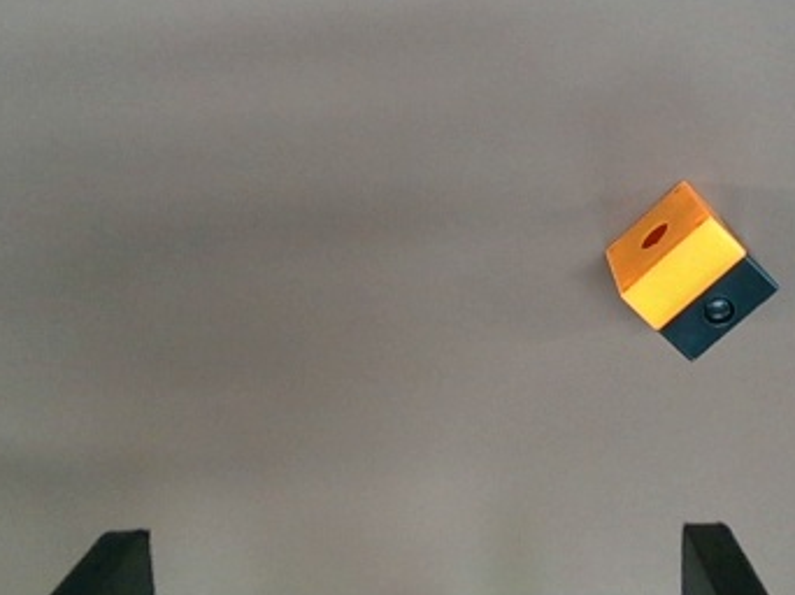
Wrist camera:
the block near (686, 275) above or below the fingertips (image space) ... above
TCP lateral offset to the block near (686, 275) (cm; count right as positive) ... 13.8
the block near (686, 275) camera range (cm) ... 53.3
